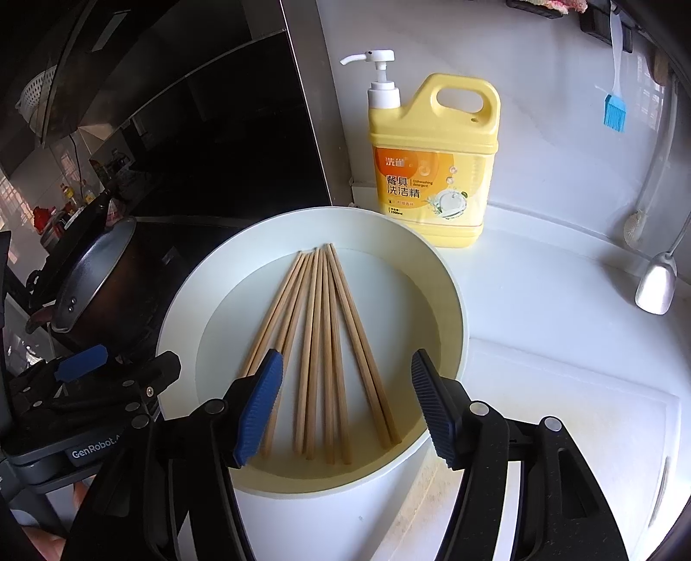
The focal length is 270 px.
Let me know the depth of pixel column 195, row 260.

Approximately 0.421 metres

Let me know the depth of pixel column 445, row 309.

Approximately 0.222 metres

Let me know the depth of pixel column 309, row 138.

Approximately 0.275 metres

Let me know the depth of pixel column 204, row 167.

Approximately 0.365 metres

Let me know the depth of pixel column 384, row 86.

Approximately 0.201 metres

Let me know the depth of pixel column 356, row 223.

Approximately 0.291 metres

